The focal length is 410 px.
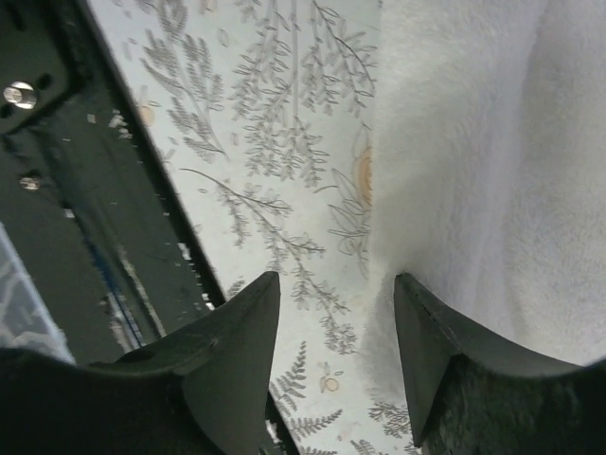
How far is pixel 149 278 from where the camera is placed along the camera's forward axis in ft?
0.814

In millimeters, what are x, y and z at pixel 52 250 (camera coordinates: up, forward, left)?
(-14, 266, 154)

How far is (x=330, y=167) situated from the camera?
0.195 m

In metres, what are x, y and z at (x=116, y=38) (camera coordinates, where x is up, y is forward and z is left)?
(0.098, 0.222, 0.096)

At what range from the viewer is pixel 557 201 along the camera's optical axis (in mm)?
159

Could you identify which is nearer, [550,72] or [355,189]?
[550,72]

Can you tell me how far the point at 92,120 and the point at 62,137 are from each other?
2.5 cm

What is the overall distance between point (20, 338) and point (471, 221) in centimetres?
30.7

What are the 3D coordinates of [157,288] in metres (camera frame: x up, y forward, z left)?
(-0.036, 0.248, 0.084)

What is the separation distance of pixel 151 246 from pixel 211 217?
44 millimetres

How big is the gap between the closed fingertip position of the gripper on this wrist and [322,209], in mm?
59

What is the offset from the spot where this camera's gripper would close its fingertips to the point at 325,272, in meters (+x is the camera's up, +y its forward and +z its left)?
(-0.004, 0.059, 0.000)

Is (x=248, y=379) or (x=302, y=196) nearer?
(x=248, y=379)

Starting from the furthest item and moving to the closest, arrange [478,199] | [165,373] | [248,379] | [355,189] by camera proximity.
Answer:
1. [355,189]
2. [478,199]
3. [248,379]
4. [165,373]

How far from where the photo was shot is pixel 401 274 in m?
0.148

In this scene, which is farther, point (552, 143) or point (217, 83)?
point (217, 83)

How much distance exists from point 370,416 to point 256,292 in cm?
13.5

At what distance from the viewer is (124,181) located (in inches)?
9.37

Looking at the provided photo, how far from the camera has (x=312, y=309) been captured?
215 mm

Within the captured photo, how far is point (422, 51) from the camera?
0.127 metres

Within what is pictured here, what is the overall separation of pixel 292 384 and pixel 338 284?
0.222ft

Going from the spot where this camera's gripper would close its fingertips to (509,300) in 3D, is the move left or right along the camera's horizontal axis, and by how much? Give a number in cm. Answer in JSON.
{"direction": "right", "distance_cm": 7.7}

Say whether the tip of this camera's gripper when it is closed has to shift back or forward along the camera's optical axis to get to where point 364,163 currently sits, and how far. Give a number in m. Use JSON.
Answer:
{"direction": "forward", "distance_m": 0.040}

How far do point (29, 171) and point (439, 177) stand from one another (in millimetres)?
241

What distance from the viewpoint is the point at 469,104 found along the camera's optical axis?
0.134 m

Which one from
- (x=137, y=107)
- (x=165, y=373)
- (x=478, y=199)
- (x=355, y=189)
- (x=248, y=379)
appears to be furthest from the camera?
(x=137, y=107)

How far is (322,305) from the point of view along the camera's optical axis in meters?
0.212
